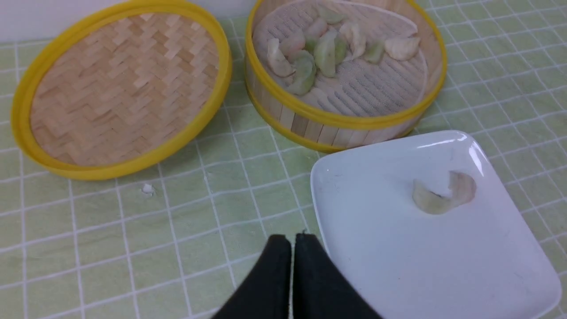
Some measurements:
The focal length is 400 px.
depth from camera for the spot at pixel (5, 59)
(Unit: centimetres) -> 52.0 cm.
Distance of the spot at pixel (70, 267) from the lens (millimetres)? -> 404 mm.
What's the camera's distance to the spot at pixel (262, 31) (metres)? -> 0.528 m.
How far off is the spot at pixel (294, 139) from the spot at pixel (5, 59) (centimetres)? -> 39.1 cm.
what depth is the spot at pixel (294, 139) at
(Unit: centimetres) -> 50.6 cm.
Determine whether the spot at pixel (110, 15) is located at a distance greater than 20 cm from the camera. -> Yes.
